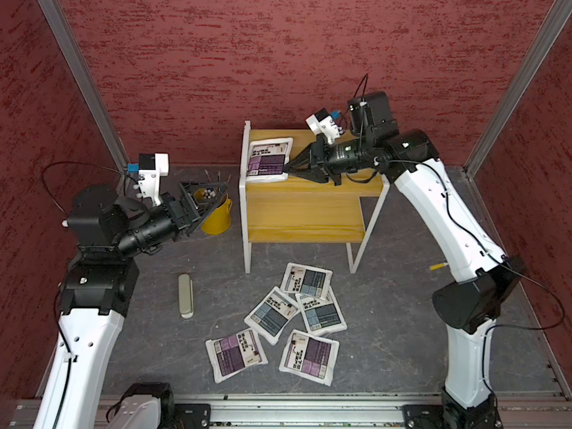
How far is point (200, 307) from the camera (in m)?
0.921
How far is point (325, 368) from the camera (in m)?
0.820
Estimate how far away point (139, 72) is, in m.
1.002
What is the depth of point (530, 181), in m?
0.987
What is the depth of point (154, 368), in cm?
82.7
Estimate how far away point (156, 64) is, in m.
0.980
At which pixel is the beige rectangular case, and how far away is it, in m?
(186, 289), 0.912 m
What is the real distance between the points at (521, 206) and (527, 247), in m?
0.114
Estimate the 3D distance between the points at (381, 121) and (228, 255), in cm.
59.8
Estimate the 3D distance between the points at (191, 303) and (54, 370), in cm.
49.2
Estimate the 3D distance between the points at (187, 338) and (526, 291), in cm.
91.9
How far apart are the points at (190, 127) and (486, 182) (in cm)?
98.4
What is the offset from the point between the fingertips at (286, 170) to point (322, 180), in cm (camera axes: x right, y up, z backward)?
6.9, -2.3, 3.6
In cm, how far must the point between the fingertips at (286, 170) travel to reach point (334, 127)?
12.7
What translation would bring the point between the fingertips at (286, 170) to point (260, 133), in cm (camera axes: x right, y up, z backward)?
-5.7, 9.7, -11.9
